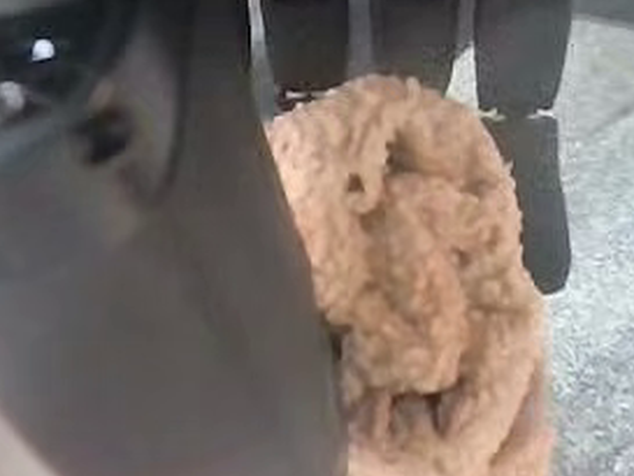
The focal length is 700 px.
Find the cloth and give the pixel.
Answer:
(419, 365)

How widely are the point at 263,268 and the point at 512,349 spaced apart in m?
0.040

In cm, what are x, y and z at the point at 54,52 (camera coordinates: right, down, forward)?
(-2.0, -1.4, 5.4)

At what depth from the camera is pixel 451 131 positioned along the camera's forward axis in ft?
0.297

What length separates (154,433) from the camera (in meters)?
0.075

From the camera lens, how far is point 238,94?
65 millimetres

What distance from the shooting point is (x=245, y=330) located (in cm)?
7.1

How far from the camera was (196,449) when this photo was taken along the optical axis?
78 mm

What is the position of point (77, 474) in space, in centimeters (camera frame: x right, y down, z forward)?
(-2.6, 2.5, 7.9)

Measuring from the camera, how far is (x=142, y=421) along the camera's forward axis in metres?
0.074

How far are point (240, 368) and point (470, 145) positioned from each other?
0.042 m

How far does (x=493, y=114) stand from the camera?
0.111m

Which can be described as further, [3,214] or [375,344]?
[375,344]

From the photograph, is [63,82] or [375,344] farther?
[375,344]

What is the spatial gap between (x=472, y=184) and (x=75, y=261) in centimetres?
5.2

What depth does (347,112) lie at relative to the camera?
8.8 cm
